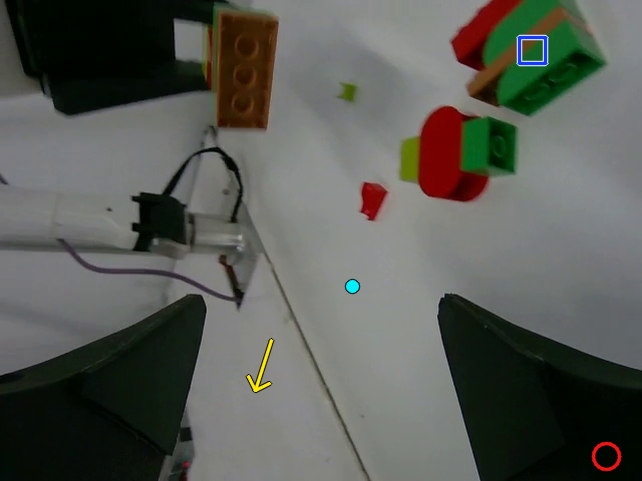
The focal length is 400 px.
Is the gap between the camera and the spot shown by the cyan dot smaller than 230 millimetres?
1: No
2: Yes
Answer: 1
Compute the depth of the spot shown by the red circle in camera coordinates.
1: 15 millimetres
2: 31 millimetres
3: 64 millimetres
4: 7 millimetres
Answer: 3
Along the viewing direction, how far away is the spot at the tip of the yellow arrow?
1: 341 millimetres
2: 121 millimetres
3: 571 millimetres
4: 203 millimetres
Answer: 3
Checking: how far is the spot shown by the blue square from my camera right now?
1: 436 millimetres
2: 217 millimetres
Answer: 2
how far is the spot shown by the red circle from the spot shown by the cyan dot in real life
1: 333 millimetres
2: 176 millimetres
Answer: 1
